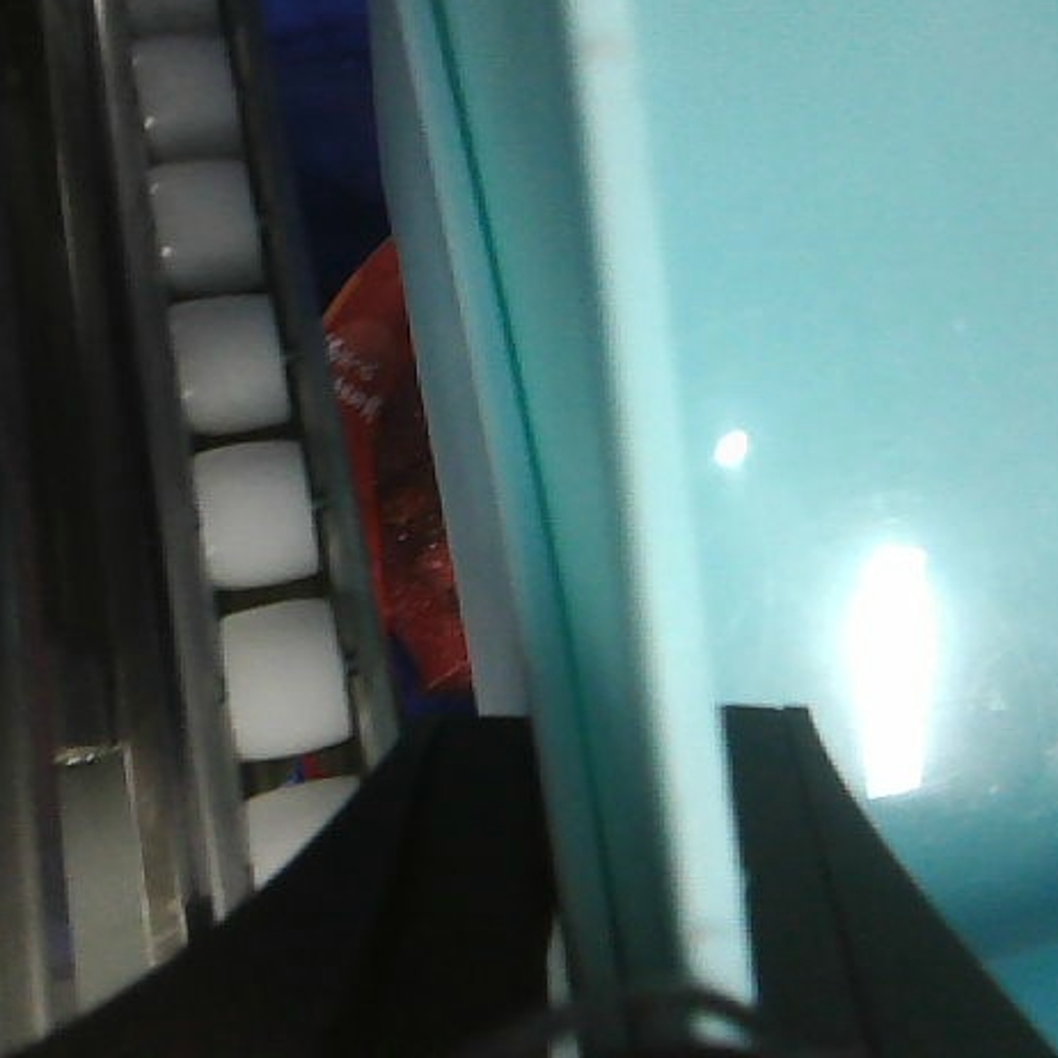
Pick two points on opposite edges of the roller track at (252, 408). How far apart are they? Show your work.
True size ≈ 4.0 cm
Edge pixels: (149, 428), (329, 394)
Size in the image = √((329 - 149)² + (428 - 394)²) = 183 px
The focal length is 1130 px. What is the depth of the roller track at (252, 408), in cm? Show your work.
Depth = focal length × true size / size in the image = 1130 × 4.0 / 183 = 24.7 cm
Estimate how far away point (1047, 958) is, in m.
0.200
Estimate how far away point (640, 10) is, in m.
0.173
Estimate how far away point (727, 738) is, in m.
0.094
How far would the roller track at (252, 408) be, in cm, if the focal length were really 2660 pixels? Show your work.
Depth = focal length × true size / size in the image = 2660 × 4.0 / 183 = 58.1 cm
